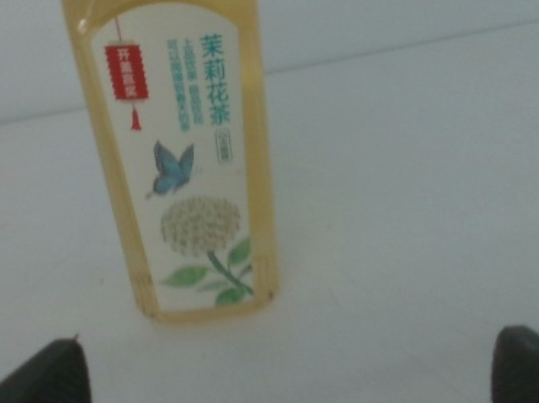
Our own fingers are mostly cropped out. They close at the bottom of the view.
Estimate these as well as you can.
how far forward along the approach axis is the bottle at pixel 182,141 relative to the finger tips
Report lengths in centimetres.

around 11.0 centimetres

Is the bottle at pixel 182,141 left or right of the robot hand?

left

